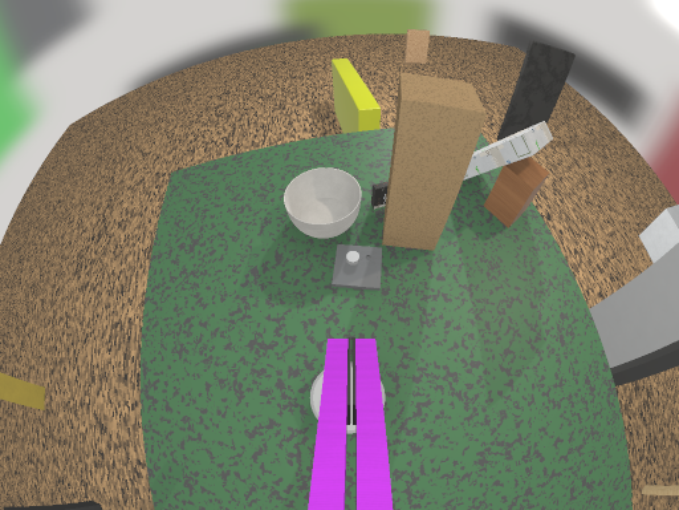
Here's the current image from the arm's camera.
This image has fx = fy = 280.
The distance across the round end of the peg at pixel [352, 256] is 18 mm.
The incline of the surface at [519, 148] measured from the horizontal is 90°.
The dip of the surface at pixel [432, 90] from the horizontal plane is 0°.
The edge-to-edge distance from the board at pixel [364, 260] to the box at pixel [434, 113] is 10 mm.
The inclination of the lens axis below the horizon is 59°.
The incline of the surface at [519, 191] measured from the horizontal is 90°.
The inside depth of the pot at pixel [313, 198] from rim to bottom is 55 mm.
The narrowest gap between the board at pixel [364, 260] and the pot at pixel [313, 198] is 13 mm.
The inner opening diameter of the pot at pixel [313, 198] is 112 mm.
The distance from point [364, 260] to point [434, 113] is 231 mm.
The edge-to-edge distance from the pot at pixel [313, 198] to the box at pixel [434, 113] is 38 mm.
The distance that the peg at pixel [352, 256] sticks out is 9 mm.
